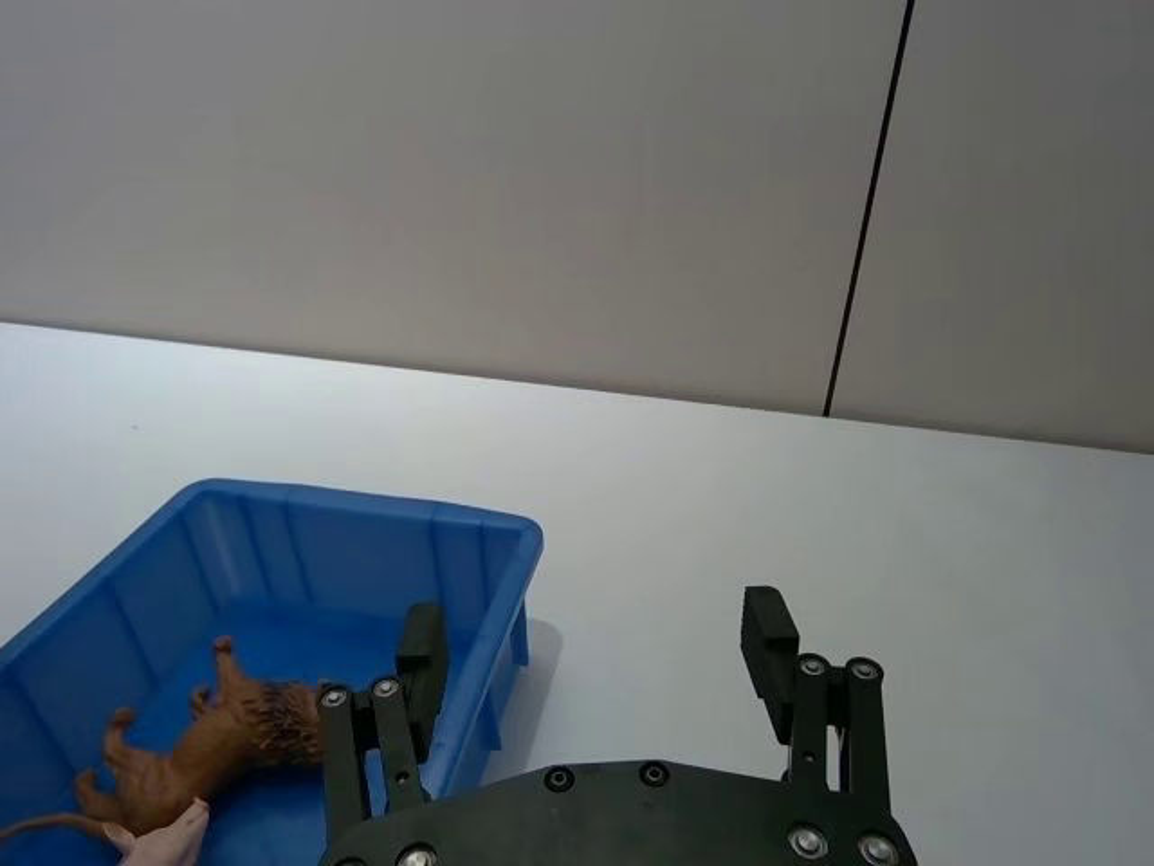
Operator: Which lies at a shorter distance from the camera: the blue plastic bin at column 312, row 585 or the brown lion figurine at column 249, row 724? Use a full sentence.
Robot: Depth-wise, of the blue plastic bin at column 312, row 585 and the brown lion figurine at column 249, row 724, the nearer is the brown lion figurine.
